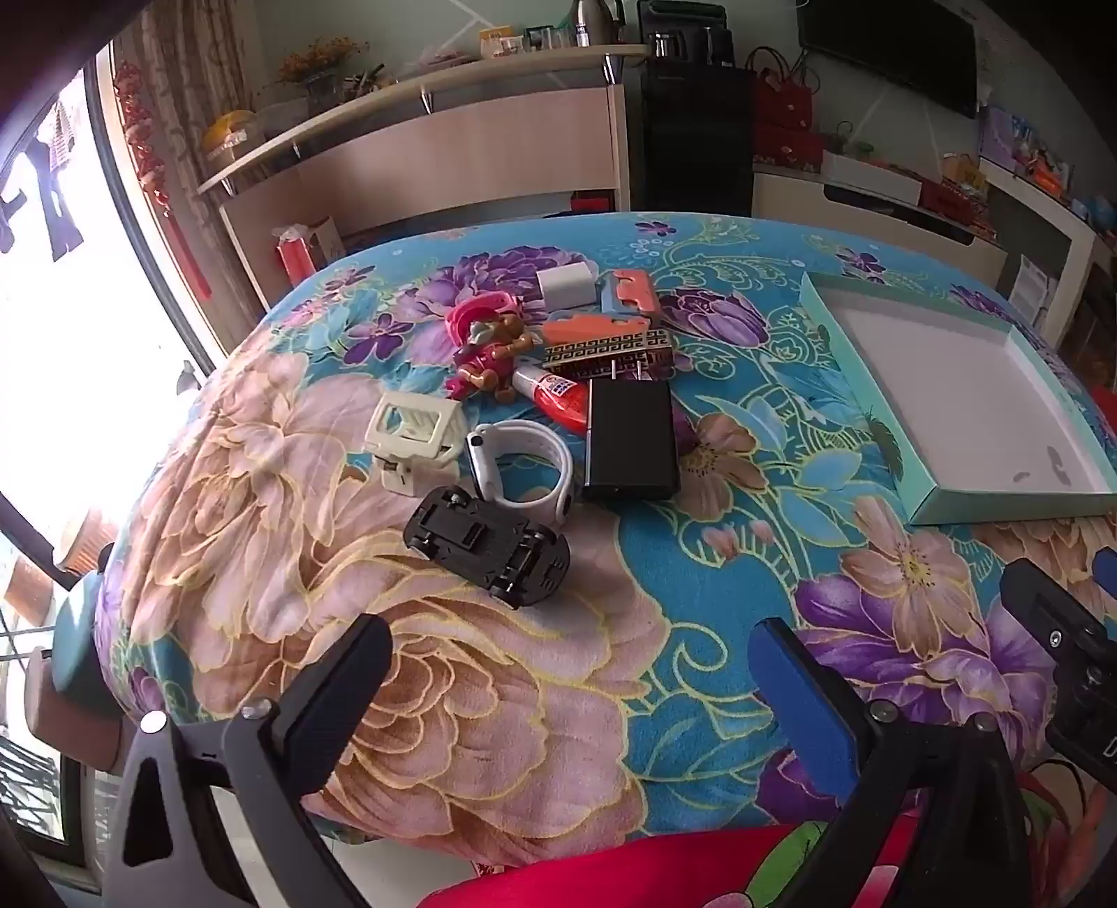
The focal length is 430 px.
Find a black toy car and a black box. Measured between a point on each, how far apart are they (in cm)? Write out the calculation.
Black toy car: at (517, 559), depth ≈ 16.9 cm
Black box: at (630, 439), depth ≈ 18.2 cm
Offset in the image plane ≈ 6.8 cm
Depth offset = 18.2 − 16.9 = 1.3 cm
Distance = √(offset in the image plane² + depth offset²) = √(6.8² + 1.3²) = 6.9 cm
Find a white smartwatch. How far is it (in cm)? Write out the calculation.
Location: (514, 436)
Edge pixels: (466, 442), (570, 487)
Span in pixels = √((570 − 466)² + (487 − 442)²) = 113 px
Physical span ≈ 5.4 cm
Depth = focal length × physical span ÷ span in pixels = 430 × 5.4 ÷ 113 = 20.5 cm
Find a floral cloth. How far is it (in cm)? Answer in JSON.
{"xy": [599, 716], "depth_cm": 14.6}
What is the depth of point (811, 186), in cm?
97.1
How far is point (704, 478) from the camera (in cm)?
20.7
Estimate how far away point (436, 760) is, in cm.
14.0
